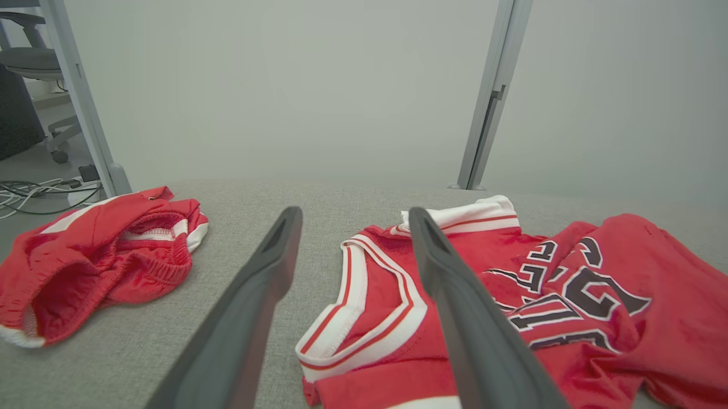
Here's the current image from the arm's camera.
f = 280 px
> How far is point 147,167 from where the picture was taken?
The camera is separated from point 147,167 by 32.0 inches.
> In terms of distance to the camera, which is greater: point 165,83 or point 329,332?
Between point 165,83 and point 329,332, the one lying at greater depth is point 165,83.
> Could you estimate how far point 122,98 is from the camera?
Judging by eye, point 122,98 is 27.9 inches from the camera.
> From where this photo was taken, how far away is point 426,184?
Point 426,184 lies at roughly 30.7 inches from the camera.
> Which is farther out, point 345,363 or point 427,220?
Looking at point 345,363 and point 427,220, the one further back is point 345,363.
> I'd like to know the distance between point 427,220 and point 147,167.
A string stretched from point 427,220 to point 147,167 would measure 38.8 inches.
